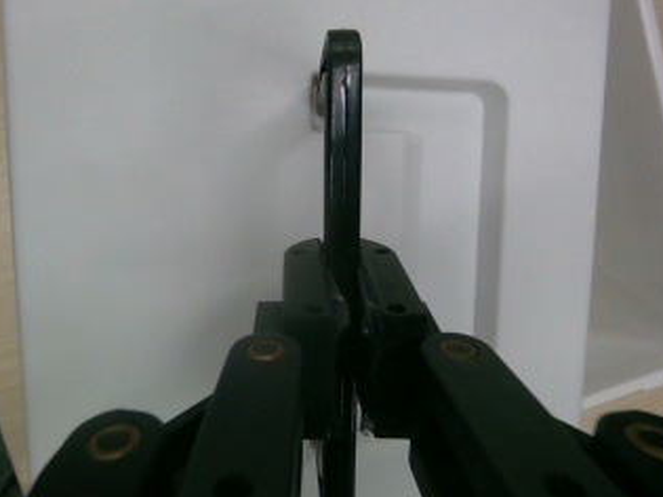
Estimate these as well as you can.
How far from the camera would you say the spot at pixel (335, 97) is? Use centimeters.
8.8 centimeters.
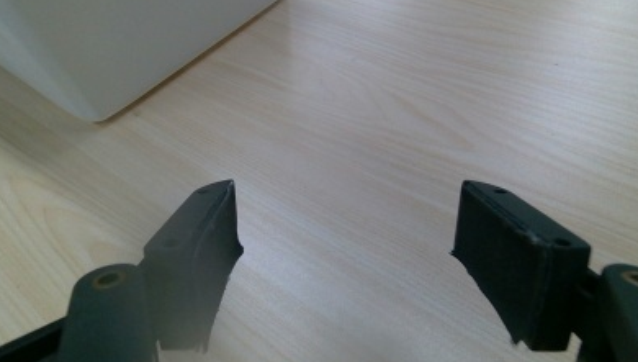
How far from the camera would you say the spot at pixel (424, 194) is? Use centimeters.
19.8 centimeters.
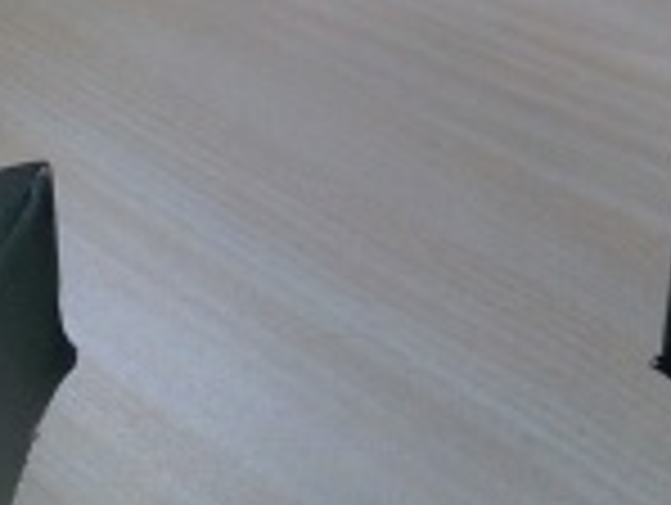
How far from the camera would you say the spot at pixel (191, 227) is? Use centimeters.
19.1 centimeters.
